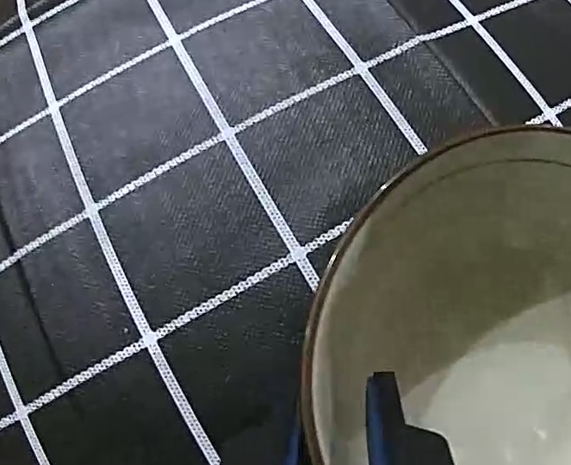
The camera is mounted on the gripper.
### Which is the closer of the two, the point at (439, 292) or the point at (259, 222)?
a: the point at (439, 292)
b: the point at (259, 222)
a

### Compute the norm of the vector from the point at (439, 292) to the point at (520, 429).
a: 6.3 centimeters
b: 4.4 centimeters
b

### what is distance of the point at (520, 429) to the camera
a: 12.0 centimeters
b: 18.6 centimeters
a

### Could you estimate how much farther the point at (455, 44) is from the camera than the point at (454, 179)?
a: 7.2 centimeters
b: 4.3 centimeters
a

